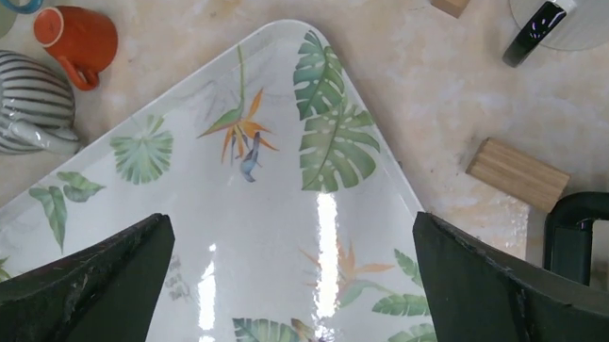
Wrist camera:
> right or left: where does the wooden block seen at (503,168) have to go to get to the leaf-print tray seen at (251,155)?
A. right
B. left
B
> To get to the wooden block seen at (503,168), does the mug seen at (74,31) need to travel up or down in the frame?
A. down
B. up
A
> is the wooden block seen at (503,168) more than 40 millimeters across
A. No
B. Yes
A
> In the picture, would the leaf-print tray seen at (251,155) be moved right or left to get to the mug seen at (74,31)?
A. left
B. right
A
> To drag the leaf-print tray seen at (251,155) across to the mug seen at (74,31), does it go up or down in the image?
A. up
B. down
A
